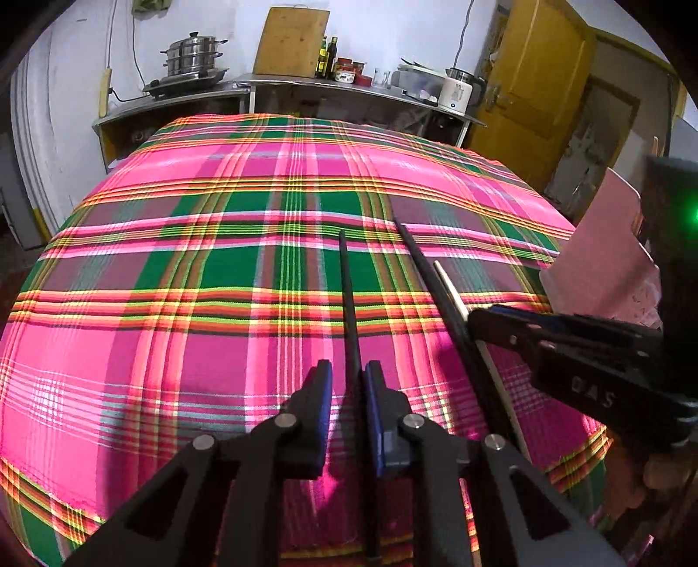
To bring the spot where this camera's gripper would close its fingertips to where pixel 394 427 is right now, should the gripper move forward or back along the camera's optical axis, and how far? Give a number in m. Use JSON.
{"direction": "back", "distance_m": 0.055}

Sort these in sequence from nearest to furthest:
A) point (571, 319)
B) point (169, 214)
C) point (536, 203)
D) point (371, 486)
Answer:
point (371, 486) < point (571, 319) < point (169, 214) < point (536, 203)

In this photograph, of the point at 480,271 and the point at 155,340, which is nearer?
the point at 155,340

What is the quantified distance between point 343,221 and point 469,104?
51.84 inches

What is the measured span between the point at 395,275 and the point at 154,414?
0.532 feet

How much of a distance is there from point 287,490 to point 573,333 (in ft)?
0.564

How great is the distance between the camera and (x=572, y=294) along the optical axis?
173 mm

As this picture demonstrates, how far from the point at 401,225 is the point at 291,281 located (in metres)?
0.109

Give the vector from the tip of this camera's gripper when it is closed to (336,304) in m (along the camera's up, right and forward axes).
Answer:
(0.032, -0.005, 0.022)

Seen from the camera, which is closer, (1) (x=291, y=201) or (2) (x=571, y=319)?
(2) (x=571, y=319)

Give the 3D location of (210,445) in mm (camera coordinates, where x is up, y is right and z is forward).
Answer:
(-42, -38, 61)

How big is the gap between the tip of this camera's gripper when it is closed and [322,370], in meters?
0.027

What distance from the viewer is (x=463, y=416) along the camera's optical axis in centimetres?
12.1

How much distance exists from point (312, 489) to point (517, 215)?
0.386m

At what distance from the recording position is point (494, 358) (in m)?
0.146

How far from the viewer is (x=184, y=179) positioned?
212 millimetres

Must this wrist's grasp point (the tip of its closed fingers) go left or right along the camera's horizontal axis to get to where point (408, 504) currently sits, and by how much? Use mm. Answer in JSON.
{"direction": "right", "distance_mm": 28}

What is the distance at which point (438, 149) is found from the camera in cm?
42.2

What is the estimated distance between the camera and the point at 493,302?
17.8 centimetres

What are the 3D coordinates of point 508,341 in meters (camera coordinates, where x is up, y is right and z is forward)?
(-0.022, 0.086, 0.121)

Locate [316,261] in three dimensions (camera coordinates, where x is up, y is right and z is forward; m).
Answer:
(0.024, -0.018, 0.170)

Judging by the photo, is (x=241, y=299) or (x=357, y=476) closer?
(x=357, y=476)

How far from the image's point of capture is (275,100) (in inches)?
40.31

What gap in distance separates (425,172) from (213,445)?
13.28 inches

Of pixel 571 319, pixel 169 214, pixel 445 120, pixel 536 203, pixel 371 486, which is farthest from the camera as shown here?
pixel 445 120

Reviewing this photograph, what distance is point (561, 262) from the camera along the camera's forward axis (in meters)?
0.193

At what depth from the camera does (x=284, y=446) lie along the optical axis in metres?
0.067
